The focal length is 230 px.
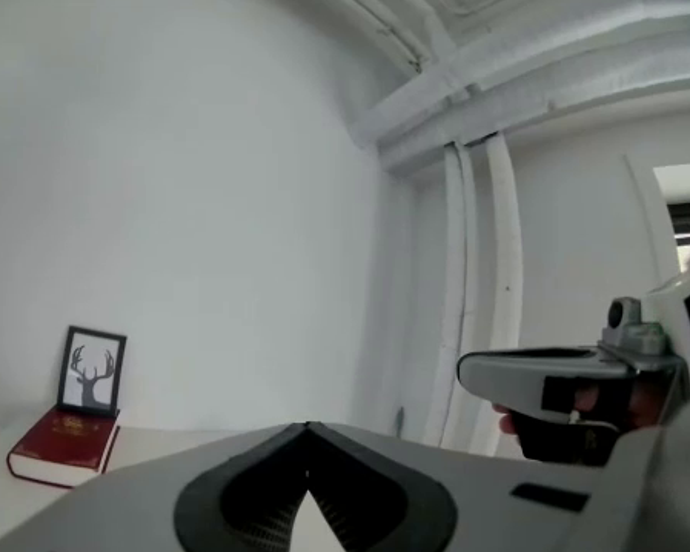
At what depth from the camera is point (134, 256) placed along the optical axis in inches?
17.04

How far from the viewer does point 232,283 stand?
0.600 meters

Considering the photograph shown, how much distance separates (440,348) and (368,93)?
136.0 centimetres

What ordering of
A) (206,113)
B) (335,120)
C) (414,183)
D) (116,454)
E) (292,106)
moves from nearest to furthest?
1. (116,454)
2. (206,113)
3. (292,106)
4. (335,120)
5. (414,183)

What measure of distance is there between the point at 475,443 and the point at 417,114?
1.189m

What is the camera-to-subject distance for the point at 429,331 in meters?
1.041

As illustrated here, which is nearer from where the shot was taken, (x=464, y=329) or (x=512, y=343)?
(x=512, y=343)

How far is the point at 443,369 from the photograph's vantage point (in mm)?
752

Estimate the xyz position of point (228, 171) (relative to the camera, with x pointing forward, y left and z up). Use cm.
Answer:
(62.5, 34.2, 33.0)

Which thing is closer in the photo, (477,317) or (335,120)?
(477,317)

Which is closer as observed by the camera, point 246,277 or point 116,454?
point 116,454

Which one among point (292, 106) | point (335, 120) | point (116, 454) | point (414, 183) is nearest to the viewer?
point (116, 454)

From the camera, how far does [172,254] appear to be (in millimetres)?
499

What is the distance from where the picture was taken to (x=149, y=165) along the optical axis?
47.1 cm

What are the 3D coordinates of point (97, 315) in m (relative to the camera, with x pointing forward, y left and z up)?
(0.352, 0.577, -0.079)

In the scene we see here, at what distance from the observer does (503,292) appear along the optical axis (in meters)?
0.685

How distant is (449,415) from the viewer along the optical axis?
2.225 feet

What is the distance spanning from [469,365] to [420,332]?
39.55 inches

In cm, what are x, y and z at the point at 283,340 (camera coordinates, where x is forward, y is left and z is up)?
(68.4, 18.9, -20.2)

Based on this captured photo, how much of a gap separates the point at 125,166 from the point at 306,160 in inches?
23.61

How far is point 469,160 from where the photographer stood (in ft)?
2.957

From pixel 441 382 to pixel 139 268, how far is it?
0.982 m

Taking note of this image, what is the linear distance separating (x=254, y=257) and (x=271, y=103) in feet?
2.004
